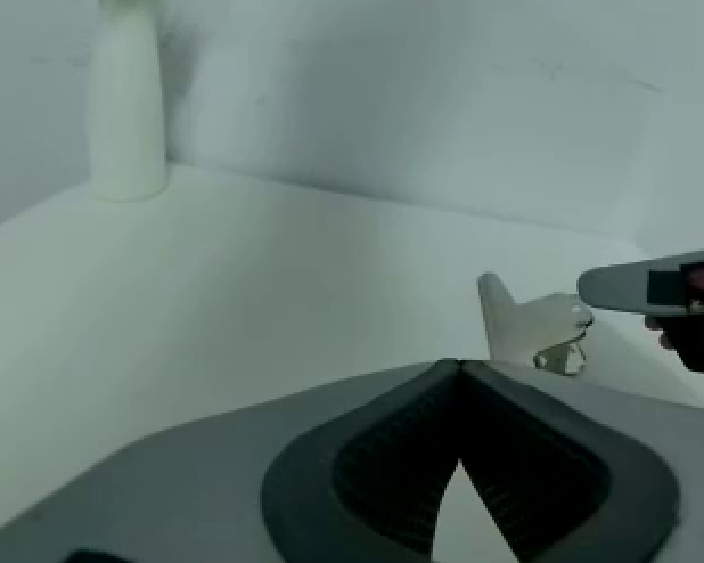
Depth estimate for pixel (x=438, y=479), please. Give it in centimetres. About 10.6 cm.
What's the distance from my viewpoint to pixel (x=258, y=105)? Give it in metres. The camera is 0.433 m from pixel (x=258, y=105).
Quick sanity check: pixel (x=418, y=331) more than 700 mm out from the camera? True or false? false
